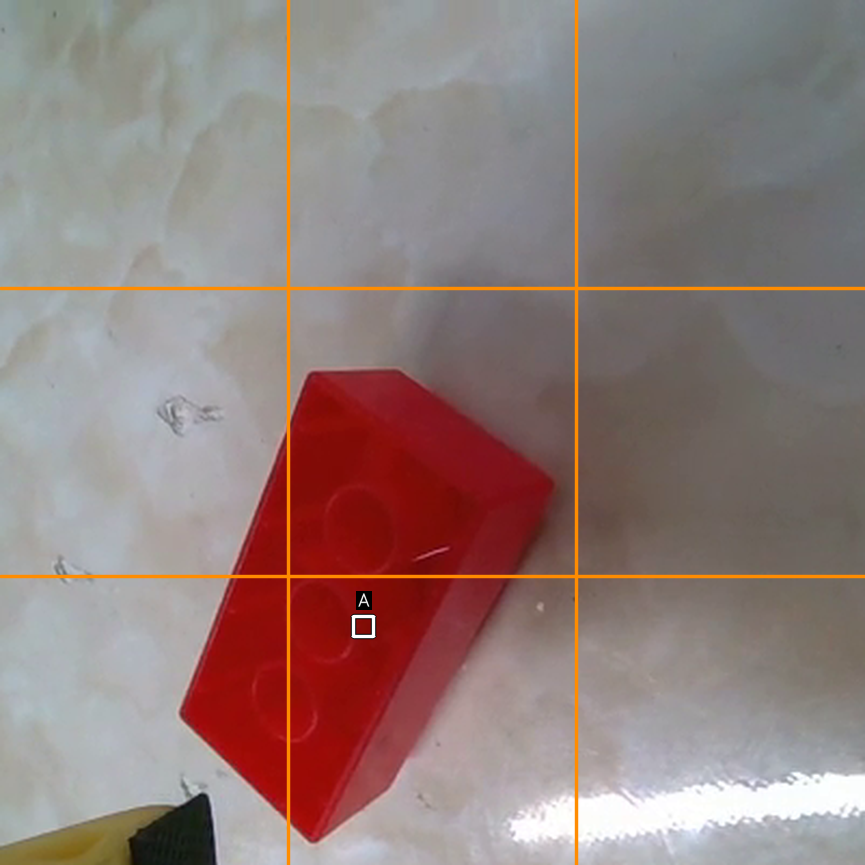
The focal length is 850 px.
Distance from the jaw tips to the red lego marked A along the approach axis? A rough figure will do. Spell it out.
Three centimetres.

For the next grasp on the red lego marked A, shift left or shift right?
Left.

